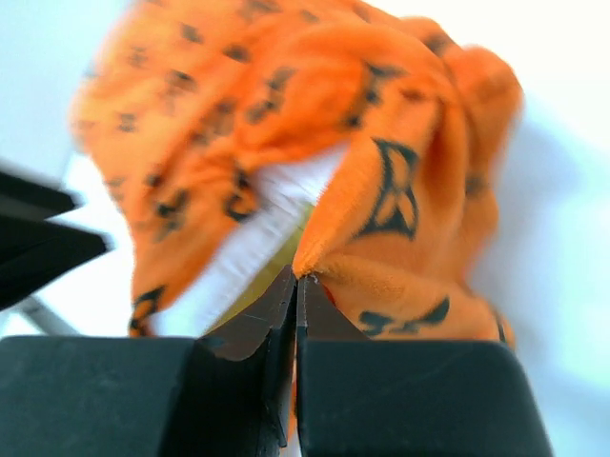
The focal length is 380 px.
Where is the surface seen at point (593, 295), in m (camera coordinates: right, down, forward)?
(0.193, 0.048, 0.255)

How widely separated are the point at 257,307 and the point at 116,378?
2.66 inches

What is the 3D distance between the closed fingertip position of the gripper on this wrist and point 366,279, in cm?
2.8

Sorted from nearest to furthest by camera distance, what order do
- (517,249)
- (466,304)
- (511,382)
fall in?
1. (511,382)
2. (466,304)
3. (517,249)

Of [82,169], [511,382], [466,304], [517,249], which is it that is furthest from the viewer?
[82,169]

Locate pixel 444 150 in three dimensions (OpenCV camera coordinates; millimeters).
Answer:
(73, -42, 207)

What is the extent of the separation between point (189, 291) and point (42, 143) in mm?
626

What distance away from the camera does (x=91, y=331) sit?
0.557 m

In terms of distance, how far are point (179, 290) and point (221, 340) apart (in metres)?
0.250

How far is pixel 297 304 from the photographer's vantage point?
10.3 cm

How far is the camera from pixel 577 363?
0.250 meters

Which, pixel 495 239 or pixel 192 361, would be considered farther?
pixel 495 239

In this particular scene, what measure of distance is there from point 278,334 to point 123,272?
544 mm

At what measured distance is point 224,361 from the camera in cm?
4.3

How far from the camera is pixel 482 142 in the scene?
22.4 cm

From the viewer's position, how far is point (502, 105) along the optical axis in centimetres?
21.6

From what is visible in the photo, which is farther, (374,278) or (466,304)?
(466,304)

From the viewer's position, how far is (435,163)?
209 mm

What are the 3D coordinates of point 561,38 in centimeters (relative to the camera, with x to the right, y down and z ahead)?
(20.5, -15.5, 30.5)

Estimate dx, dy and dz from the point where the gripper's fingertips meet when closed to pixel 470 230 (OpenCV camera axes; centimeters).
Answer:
(11.2, -1.6, 10.3)

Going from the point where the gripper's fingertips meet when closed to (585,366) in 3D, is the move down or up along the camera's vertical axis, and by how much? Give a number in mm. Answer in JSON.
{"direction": "down", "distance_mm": 75}

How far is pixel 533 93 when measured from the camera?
307 mm

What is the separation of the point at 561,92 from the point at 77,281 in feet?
2.291

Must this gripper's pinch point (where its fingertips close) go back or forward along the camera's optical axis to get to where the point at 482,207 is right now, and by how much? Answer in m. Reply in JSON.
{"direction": "forward", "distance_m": 0.098}

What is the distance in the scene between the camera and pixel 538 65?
12.24 inches

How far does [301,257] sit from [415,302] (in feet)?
0.229

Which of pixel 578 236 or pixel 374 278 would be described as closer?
pixel 374 278
